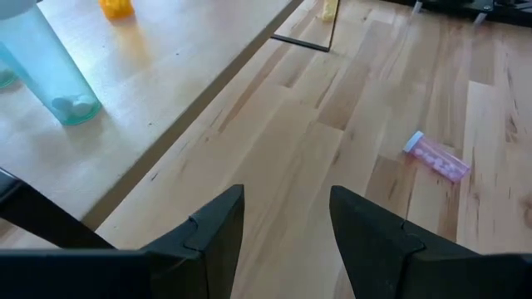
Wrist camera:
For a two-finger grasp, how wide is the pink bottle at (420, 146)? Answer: 2.1 centimeters
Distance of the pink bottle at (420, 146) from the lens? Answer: 29.4 centimeters
